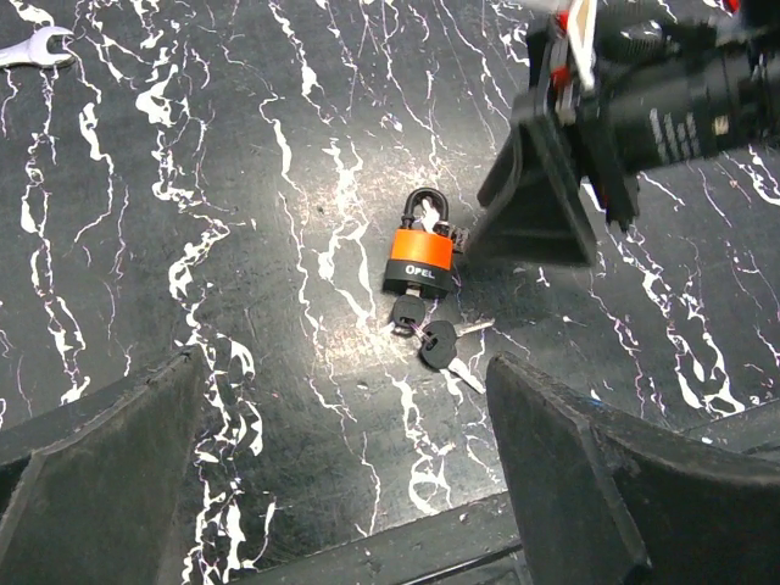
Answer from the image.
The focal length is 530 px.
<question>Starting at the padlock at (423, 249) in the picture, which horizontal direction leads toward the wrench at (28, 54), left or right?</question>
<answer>left</answer>
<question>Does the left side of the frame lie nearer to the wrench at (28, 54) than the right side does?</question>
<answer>yes</answer>
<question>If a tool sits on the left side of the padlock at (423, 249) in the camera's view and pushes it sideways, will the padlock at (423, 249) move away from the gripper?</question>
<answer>yes</answer>
